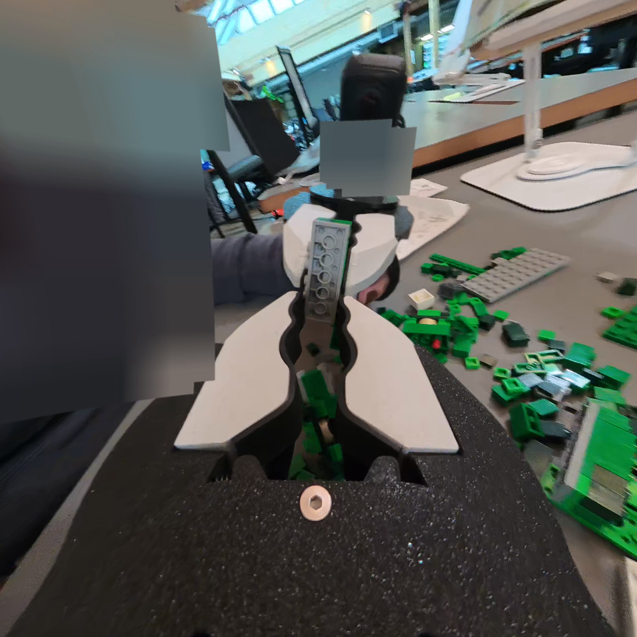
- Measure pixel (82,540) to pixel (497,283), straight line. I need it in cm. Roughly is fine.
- approx 27cm
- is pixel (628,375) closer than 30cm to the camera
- Yes.
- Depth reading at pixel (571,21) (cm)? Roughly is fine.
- It's 27cm away.
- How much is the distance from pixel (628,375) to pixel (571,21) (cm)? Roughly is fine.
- Looks like 36cm.
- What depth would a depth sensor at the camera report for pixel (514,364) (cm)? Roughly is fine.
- It's about 17cm away.
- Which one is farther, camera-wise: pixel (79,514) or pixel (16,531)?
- The more distant is pixel (16,531).
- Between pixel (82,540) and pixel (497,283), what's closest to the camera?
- Pixel (82,540) is the nearer one.
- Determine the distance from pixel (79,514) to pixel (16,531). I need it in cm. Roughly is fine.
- Roughly 32cm in a straight line.
